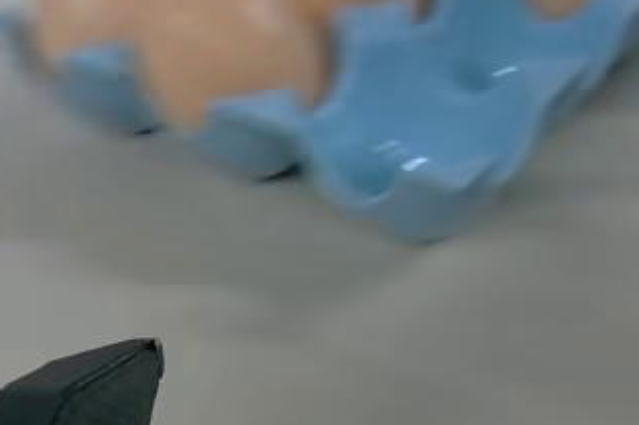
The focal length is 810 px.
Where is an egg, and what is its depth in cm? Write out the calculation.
Location: (222, 33)
Opposite edges: (140, 57), (304, 20)
Apparent size = sqrt((304 - 140)**2 + (57 - 20)**2) = 168 px
Physical size ~ 3.9 cm
Distance = focal length * physical size / apparent size = 810 * 3.9 / 168 = 18.8 cm
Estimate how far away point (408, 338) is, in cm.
17.0
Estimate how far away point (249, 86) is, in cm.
18.5
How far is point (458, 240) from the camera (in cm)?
19.8
